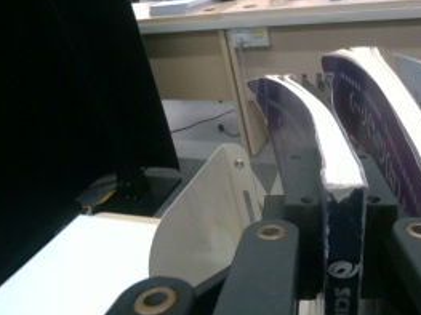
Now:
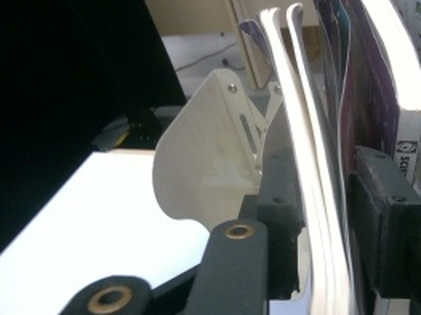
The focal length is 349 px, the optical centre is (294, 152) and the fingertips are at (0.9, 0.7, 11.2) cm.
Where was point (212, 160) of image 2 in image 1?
[208, 233]
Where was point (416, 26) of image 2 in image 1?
out of view
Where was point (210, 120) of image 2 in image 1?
[213, 193]
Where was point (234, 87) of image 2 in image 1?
[241, 162]
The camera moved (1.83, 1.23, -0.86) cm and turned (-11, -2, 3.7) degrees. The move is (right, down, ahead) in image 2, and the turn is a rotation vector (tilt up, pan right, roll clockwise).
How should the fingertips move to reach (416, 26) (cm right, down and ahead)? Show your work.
Match in image 1: out of view, so can't triangulate
Estimated depth: about 19.8 cm
Right of the camera = (x - centre x) * depth / focal length = (416 - 294) * 19.8 / 349 = 6.9 cm
Down from the camera = (y - centre y) * depth / focal length = (26 - 152) * 19.8 / 349 = -7.1 cm
From the fingertips = (right, down, depth) - fingertips = (6.9, -7.1, 19.8) - (0.9, 0.7, 11.2) = (6.0, -7.8, 8.6) cm
Is that point where the fingertips would close? no
